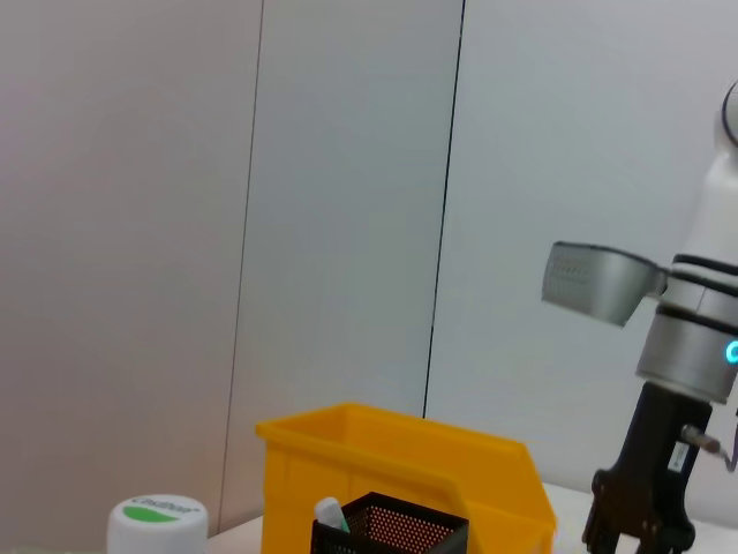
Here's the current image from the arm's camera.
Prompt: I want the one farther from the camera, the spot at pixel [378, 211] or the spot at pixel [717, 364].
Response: The spot at pixel [378, 211] is more distant.

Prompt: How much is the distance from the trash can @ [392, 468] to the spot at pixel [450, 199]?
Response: About 539 millimeters, straight-line.

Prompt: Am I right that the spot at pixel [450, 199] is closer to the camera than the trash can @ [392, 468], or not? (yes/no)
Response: no

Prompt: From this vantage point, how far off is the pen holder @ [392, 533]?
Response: That's 461 millimeters.

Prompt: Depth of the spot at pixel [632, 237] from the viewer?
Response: That's 857 millimeters.

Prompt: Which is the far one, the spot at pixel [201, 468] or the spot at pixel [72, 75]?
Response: The spot at pixel [201, 468], it's more distant.

